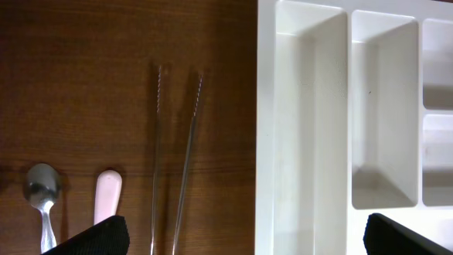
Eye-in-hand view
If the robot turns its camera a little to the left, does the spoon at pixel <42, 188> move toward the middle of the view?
yes
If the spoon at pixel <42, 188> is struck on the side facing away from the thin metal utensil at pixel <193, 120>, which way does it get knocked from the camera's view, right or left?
right
